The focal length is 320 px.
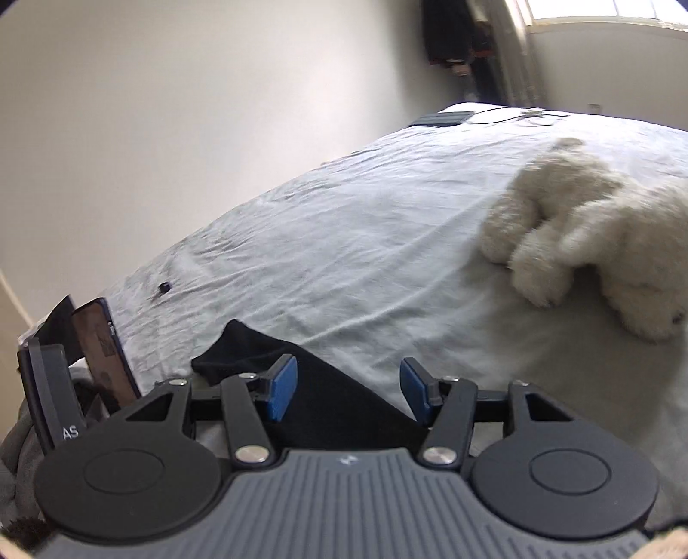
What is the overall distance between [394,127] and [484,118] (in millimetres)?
961

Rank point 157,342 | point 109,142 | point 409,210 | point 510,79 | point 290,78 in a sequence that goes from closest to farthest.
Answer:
1. point 157,342
2. point 409,210
3. point 109,142
4. point 290,78
5. point 510,79

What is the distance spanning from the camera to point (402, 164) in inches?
30.56

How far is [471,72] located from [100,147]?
2313 mm

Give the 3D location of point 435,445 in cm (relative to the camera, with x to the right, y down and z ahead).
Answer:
(1.9, 3.4, 6.0)

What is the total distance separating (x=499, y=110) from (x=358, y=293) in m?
1.145

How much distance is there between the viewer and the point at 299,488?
0.156ft

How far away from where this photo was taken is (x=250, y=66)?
1282 millimetres

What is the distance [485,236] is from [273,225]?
47.2cm

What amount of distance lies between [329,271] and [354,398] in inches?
8.56

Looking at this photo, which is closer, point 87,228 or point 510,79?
point 87,228

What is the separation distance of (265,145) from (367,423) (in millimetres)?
1561

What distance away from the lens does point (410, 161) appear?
76.9 centimetres

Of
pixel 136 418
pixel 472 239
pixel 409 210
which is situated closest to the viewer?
pixel 136 418

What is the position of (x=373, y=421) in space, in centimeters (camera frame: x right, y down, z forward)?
(2.0, 10.2, 22.5)

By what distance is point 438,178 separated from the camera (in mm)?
608

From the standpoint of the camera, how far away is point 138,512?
0.113 ft

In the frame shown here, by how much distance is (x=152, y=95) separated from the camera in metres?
1.089

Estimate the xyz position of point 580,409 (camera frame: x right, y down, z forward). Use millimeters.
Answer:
(163, 87, 167)

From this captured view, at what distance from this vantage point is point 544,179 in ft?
0.966

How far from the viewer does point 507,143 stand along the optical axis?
2.232 feet

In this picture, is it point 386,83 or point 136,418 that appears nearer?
point 136,418

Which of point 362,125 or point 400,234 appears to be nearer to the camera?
point 400,234
